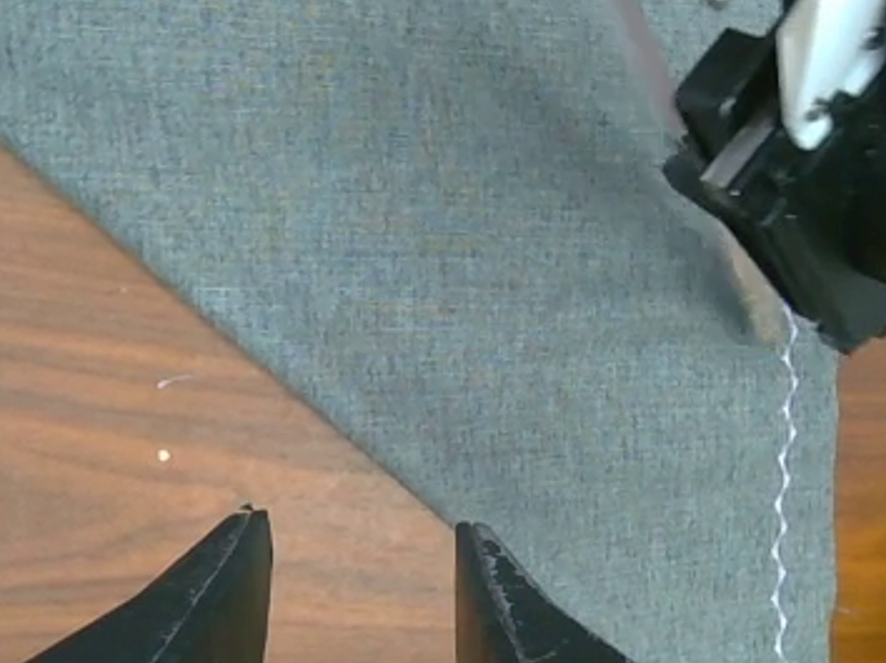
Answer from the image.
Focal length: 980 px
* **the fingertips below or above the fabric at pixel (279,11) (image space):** below
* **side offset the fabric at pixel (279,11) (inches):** left: 1.5
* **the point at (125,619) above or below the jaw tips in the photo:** below
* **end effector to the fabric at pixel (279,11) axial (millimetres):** 238
